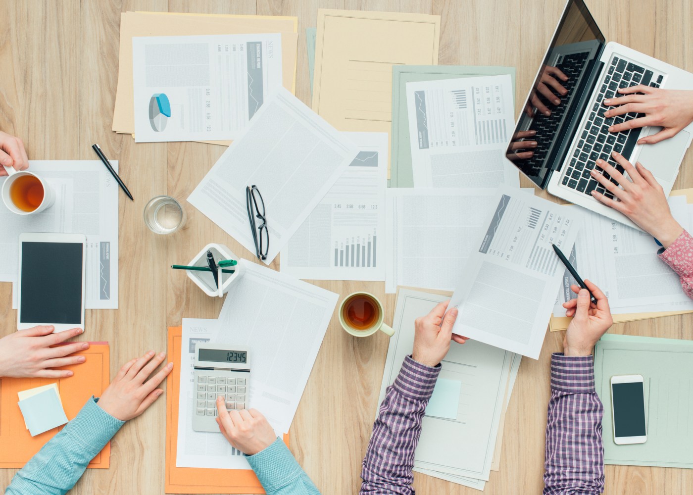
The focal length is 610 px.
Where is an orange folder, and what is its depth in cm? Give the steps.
Location: (197, 473)
Endpoints: (168, 328), (216, 493)
Span in the image = sqrt((216 - 168)^2 + (493 - 328)^2) = 172 px
Actual span: about 33.4 cm
Depth = focal length * actual span / span in the image = 610 * 33.4 / 172 = 118.5 cm
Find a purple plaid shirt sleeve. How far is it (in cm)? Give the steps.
Location: (573, 429)
Endpoints: (573, 357), (574, 493)
Span in the image = sqrt((574 - 573)^2 + (493 - 357)^2) = 136 px
Actual span: about 25.5 cm
Depth = focal length * actual span / span in the image = 610 * 25.5 / 136 = 114.4 cm
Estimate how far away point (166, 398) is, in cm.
120.0
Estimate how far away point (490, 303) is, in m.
1.17
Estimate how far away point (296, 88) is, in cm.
119.2
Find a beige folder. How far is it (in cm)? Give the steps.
Location: (194, 28)
Endpoints: (119, 63), (296, 24)
Span in the image = sqrt((296 - 119)^2 + (63 - 24)^2) = 181 px
Actual span: about 35.4 cm
Depth = focal length * actual span / span in the image = 610 * 35.4 / 181 = 119.3 cm
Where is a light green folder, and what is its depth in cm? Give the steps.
Location: (400, 108)
Endpoints: (389, 186), (455, 65)
Span in the image = sqrt((455 - 389)^2 + (186 - 65)^2) = 138 px
Actual span: about 26.6 cm
Depth = focal length * actual span / span in the image = 610 * 26.6 / 138 = 117.6 cm
